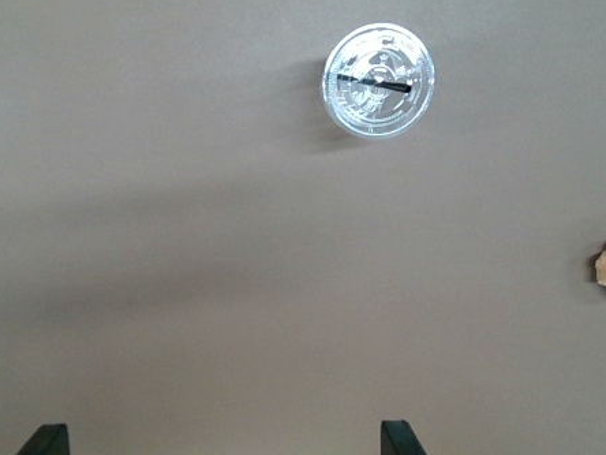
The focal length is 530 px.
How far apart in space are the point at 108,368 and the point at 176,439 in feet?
0.449

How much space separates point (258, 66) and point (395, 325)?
0.360 metres

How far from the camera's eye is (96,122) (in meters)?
0.595

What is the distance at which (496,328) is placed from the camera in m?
0.694

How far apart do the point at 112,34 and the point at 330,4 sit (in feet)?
0.799

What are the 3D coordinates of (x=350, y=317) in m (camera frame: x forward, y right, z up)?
(0.676, 0.059, -0.115)

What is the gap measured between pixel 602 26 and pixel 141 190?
55.3 cm

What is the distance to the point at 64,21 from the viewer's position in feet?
1.860

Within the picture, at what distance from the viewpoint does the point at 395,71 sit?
1.564 feet

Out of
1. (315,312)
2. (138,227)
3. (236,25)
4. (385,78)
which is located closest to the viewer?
(385,78)

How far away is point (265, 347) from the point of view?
0.678 m

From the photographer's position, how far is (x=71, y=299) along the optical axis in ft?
2.113

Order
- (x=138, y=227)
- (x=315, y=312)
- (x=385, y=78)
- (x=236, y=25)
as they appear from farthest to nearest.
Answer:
(x=315, y=312)
(x=138, y=227)
(x=236, y=25)
(x=385, y=78)

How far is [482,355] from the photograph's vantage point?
0.703 m

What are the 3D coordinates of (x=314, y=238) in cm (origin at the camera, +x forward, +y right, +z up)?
(64.7, 1.3, -1.4)

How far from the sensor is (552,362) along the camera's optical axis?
2.335 feet

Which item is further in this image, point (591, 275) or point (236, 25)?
point (591, 275)

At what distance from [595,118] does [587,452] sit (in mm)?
455

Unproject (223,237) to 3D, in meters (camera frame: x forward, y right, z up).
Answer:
(0.639, -0.098, -0.012)

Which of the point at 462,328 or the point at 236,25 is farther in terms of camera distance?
the point at 462,328

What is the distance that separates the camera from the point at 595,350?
71.2 cm

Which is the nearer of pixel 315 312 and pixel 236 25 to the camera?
pixel 236 25

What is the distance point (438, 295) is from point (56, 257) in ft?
1.572
